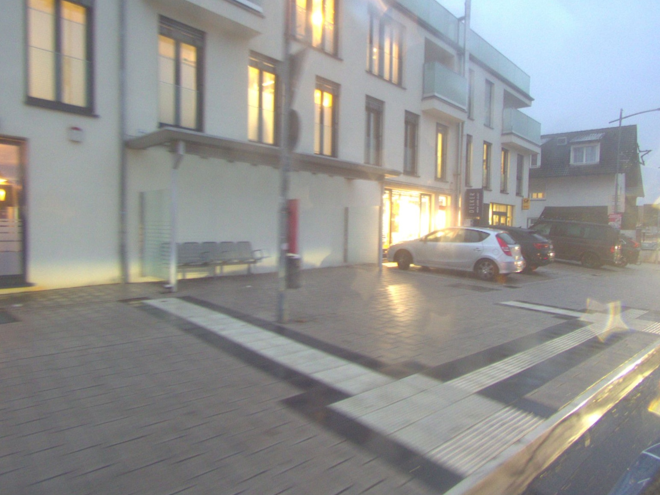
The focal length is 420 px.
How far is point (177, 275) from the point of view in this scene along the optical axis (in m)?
9.63

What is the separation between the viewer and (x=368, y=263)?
15.1 metres

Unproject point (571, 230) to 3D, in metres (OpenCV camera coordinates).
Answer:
(10.93, -0.76, 19.52)

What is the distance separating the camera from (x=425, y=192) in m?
18.2

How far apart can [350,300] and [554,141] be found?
3869 cm

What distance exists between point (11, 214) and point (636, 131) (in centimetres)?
4263

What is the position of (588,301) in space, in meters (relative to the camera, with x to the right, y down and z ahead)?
(5.47, 1.11, 9.19)

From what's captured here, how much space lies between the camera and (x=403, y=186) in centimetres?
1671

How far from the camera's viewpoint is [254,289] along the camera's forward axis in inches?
333

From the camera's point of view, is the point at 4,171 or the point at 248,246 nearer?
the point at 4,171

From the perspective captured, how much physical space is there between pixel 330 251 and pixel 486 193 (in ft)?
40.3

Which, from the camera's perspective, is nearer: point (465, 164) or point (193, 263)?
point (193, 263)

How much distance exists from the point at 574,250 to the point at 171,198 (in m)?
17.7

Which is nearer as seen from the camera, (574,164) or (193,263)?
(193,263)

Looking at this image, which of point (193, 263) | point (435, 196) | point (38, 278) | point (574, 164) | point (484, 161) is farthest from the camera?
point (574, 164)

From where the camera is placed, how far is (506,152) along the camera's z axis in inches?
980

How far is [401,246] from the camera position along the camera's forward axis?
45.6 ft

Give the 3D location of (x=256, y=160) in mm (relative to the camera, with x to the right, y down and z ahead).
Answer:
(-1670, -1903, 9518)

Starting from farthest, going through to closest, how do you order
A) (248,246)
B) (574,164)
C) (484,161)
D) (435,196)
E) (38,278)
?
(574,164) → (484,161) → (435,196) → (248,246) → (38,278)

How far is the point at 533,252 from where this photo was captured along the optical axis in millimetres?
14319

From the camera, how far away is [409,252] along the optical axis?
45.0ft

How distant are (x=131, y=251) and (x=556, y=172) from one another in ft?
115

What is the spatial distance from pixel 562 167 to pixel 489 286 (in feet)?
97.7
